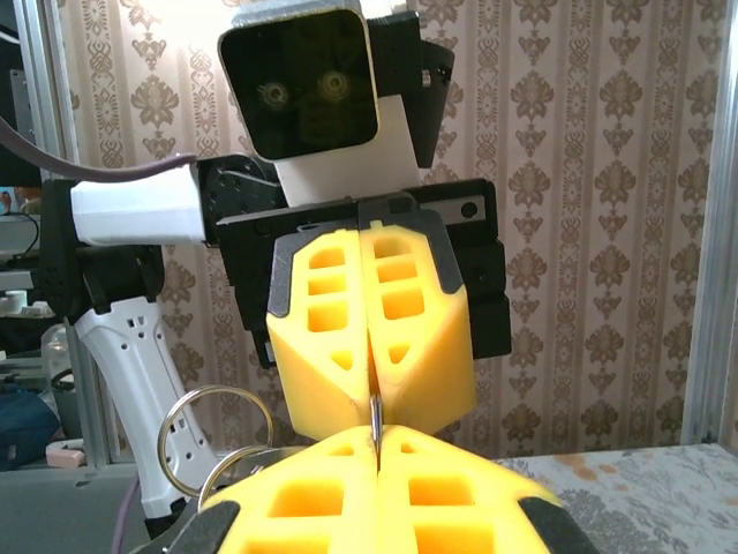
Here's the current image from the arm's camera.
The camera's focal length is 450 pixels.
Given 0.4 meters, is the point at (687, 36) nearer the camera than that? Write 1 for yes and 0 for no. 0
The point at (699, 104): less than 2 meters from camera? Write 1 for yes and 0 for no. 1
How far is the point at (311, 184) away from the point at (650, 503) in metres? 0.675 meters.
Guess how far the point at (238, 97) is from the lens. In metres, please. 0.135 meters.
